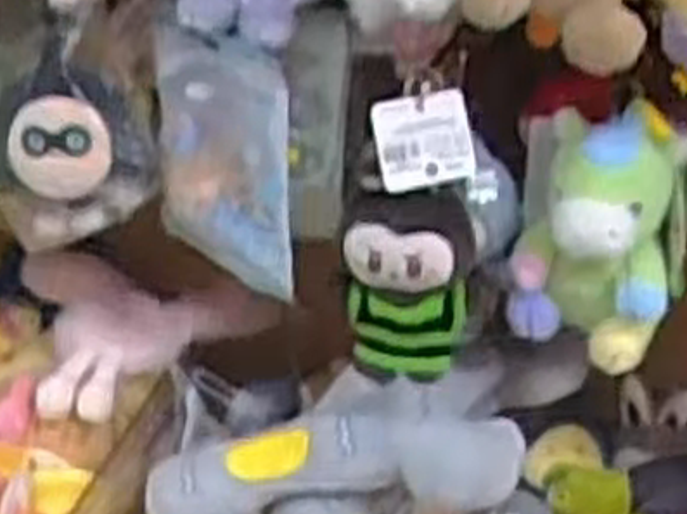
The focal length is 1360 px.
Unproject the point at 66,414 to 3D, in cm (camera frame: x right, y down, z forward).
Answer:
(-19.2, 10.9, 96.9)

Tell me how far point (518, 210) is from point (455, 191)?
0.059 metres

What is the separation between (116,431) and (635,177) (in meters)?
0.440

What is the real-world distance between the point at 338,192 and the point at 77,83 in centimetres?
18.1

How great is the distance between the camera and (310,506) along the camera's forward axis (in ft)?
3.102

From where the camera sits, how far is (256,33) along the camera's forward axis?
2.551ft

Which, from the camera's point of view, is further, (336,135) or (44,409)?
(44,409)

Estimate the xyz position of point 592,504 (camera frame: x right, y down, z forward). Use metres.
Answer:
(0.170, 0.168, 0.928)

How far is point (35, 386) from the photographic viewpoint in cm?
96.7

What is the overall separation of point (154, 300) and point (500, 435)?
0.954 feet

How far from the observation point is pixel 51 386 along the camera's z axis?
960mm

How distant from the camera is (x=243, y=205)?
2.642ft

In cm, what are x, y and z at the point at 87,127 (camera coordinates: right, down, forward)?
(-15.1, -7.7, 80.9)

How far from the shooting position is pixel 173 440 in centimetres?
106.1

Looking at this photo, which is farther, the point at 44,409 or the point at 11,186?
the point at 44,409

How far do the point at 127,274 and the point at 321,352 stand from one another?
0.166m

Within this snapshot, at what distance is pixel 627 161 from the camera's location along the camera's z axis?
2.544 ft

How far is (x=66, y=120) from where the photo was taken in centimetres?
80.5

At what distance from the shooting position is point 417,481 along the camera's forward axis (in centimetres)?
90.4

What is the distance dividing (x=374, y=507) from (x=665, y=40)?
0.396m

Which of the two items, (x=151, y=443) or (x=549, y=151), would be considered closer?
(x=549, y=151)
